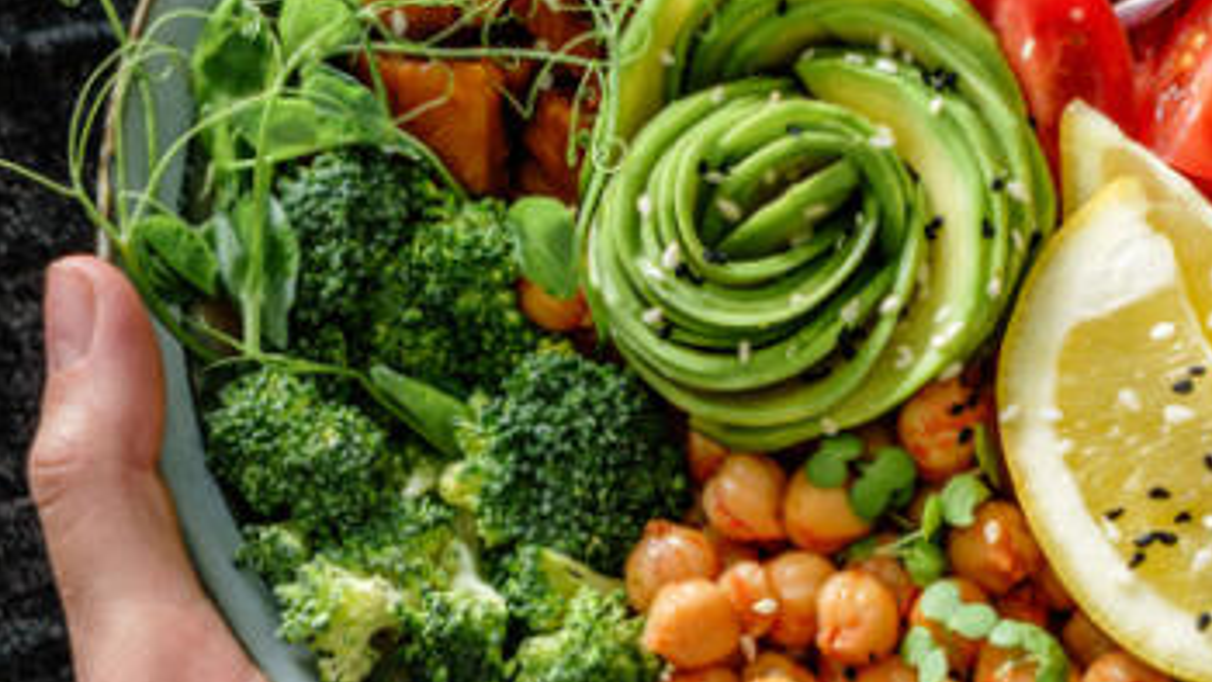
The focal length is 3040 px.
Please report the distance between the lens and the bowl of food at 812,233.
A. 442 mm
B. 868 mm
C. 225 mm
A.
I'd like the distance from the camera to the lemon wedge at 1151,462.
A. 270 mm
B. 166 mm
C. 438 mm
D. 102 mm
C.
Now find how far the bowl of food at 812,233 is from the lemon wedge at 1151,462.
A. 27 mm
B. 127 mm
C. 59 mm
C.
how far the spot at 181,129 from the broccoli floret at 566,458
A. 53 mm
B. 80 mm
B.
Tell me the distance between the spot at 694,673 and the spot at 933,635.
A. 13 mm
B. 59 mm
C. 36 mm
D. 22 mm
C.
